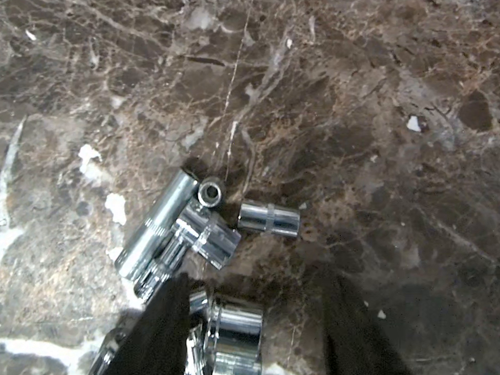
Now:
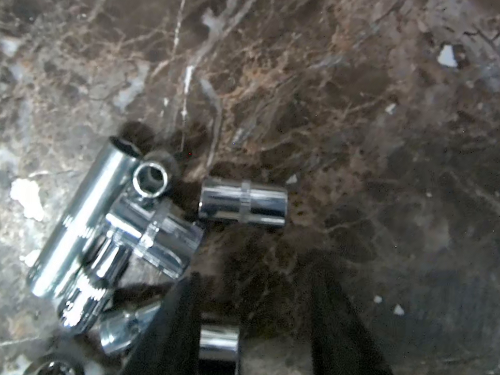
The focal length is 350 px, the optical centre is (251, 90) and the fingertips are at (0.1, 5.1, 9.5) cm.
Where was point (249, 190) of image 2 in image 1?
[273, 210]
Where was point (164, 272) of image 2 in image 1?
[211, 263]
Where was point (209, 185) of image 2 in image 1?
[245, 205]
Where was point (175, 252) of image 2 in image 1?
[220, 249]
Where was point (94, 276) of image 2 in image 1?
[162, 265]
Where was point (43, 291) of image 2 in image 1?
[126, 273]
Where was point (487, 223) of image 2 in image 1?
[448, 249]
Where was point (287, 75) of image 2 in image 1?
[301, 131]
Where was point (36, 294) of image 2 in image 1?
[120, 275]
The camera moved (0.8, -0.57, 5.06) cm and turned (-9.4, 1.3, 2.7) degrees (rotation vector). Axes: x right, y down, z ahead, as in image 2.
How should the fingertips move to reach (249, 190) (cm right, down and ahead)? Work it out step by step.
In image 1: (273, 210)
Lens distortion: small, but non-square pixels can throw off triangulation
Depth ≈ 10.5 cm
Right of the camera ≈ -0.1 cm
Down from the camera ≈ 2.8 cm
Offset = (right, down, depth) − fingertips = (-0.1, 2.8, 10.5) − (0.1, 5.1, 9.5) = (-0.2, -2.3, 1.0) cm
Would closing now pinch that exact spot? no
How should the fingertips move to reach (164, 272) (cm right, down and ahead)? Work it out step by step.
In image 1: (211, 263)
Lens distortion: small
Without the rotation = (211, 263) rotated by (9.4, -1.3, -2.7) degrees = (212, 198)
Parallax in y = 198 − 272 = -74 px
Pixels from centre = 198 − 90 = 108 px
Depth = (focal length × move down − pixels from centre × move ahead) / parallax = (350 × (-0.57) − 108 × 5.06) / (-74) = (-199.5 − 546.48) / (-74) = -745.98 / (-74) = 10.1 cm
Right of the camera ≈ -2.5 cm
Down from the camera ≈ 4.9 cm
Offset = (right, down, depth) − fingertips = (-2.5, 4.9, 10.1) − (0.1, 5.1, 9.5) = (-2.6, -0.2, 0.6) cm
Would closing now pinch that exact spot? maybe
